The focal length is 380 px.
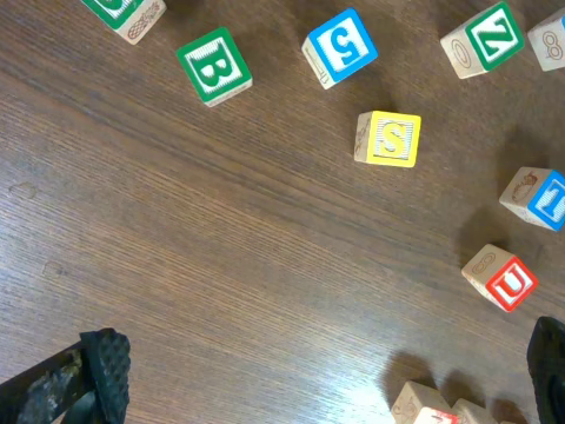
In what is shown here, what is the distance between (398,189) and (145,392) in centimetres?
22.5

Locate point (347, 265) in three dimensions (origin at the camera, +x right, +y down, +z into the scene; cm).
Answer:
(4.6, 3.7, 26.5)

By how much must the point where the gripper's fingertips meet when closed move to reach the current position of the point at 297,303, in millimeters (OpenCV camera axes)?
(3, 30, 173)

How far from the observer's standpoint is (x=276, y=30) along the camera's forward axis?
234 millimetres

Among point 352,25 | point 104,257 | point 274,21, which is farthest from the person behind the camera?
point 104,257

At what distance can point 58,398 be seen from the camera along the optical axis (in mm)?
72

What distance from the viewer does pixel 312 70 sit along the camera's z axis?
23.9 cm

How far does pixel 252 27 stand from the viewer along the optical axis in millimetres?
233

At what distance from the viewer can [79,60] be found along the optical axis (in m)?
0.231

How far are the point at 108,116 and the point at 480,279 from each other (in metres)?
0.259

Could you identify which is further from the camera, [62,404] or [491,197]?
[491,197]

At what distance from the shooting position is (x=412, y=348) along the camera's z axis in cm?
28.0

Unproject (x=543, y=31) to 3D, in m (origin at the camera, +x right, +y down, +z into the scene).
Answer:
(0.166, -0.115, 0.227)

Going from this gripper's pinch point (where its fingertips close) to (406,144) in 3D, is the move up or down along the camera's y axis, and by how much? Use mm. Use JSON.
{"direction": "up", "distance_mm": 74}

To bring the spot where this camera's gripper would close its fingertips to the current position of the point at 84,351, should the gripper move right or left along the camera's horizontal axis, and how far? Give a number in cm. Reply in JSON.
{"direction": "left", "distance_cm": 4.8}

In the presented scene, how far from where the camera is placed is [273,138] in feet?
0.806

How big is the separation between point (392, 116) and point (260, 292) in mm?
144

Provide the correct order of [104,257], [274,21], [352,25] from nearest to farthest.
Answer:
[352,25]
[274,21]
[104,257]

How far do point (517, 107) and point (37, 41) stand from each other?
30.4cm

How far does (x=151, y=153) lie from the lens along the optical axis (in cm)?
24.3

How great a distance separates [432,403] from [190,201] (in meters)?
0.221

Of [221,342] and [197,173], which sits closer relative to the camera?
[197,173]

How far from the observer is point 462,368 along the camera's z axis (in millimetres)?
286

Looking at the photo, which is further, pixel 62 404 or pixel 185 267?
pixel 185 267

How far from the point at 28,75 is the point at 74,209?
0.261 ft

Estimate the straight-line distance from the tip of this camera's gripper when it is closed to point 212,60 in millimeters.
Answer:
166

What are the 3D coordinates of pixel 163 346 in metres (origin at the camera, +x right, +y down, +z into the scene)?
(-0.080, 0.092, 0.267)
